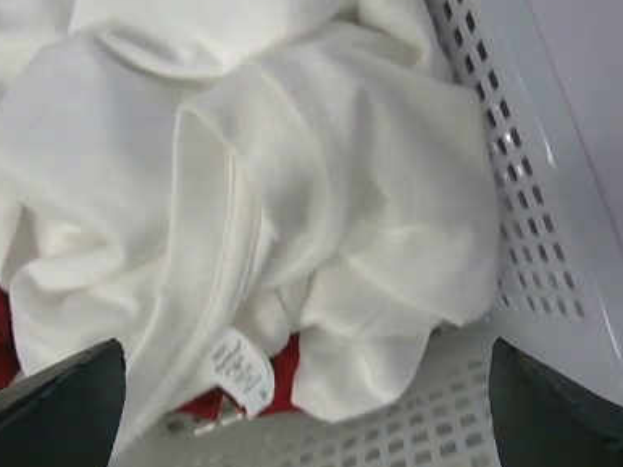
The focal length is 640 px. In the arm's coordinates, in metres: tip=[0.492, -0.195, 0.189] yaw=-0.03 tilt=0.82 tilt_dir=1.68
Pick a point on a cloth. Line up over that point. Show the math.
Cloth: at (225, 138)
Going straight down, the gripper lands at: (353, 313)
Gap right in the image ≈ -0.032 m
Gap up in the image ≈ 0.059 m
Image right, in the arm's axes = (cos(yaw), sin(yaw)) = (cos(-0.03), sin(-0.03)) = (1.000, -0.030)
Image up, in the arm's axes = (-sin(yaw), cos(yaw)) = (0.030, 1.000)
Move = gap right · image right + gap up · image up = -0.032 · (1.000, -0.030) + 0.059 · (0.030, 1.000) = (-0.030, 0.060) m
Goal = tip + move = (0.492, -0.195) + (-0.030, 0.060) = (0.462, -0.135) m
Distance to move = √((-0.030)² + 0.060²) = 0.067 m
Lined up before moving (within 0.02 m)? 0.067 ≥ 0.02, so no
